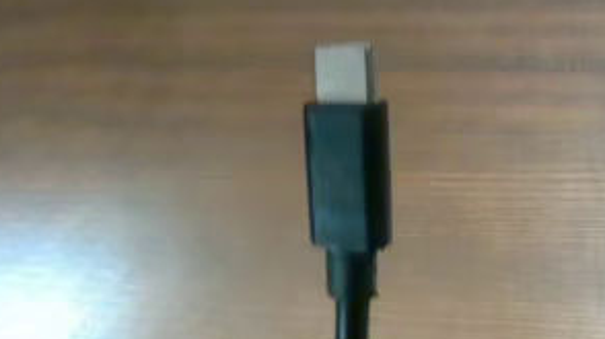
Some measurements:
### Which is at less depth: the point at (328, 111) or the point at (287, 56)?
The point at (328, 111)

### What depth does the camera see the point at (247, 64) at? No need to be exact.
About 216 mm

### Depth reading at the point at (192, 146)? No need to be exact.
About 231 mm

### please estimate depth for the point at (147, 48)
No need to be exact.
About 225 mm

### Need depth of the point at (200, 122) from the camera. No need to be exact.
About 228 mm

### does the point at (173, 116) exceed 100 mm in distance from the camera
Yes

